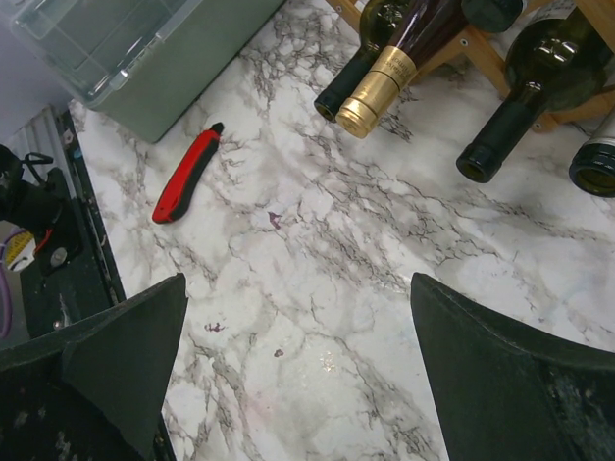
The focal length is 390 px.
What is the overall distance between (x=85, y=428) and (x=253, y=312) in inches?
12.55

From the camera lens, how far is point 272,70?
54.4cm

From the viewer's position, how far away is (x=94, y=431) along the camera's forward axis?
87mm

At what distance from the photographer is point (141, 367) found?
0.111m

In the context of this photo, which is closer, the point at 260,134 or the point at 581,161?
the point at 581,161

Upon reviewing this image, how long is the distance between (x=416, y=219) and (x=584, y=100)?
0.532 feet

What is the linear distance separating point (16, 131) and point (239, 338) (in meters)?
0.688

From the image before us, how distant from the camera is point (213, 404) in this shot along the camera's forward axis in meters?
0.375

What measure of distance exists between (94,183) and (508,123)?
57.3 cm

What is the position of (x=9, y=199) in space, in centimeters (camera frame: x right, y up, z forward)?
(-39.3, 4.1, 50.5)

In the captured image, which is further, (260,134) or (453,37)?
(260,134)

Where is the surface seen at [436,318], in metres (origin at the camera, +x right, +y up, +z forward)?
(0.039, -0.027, 0.116)

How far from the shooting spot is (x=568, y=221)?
0.321 m

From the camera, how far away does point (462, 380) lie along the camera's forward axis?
9.6 cm

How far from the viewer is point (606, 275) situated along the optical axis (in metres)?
0.296

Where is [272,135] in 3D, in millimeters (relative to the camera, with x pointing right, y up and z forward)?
(-45, 121, 493)

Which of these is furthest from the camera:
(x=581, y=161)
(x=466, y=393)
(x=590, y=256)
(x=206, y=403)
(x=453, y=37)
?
(x=206, y=403)

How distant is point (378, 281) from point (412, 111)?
19.8 cm

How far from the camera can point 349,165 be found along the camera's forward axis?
1.409 ft

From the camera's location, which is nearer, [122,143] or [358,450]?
[358,450]

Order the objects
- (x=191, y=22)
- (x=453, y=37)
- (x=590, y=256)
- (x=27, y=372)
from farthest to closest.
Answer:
(x=191, y=22) > (x=590, y=256) > (x=453, y=37) > (x=27, y=372)

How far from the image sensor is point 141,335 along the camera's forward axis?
0.111 m

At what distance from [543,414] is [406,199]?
0.336 meters
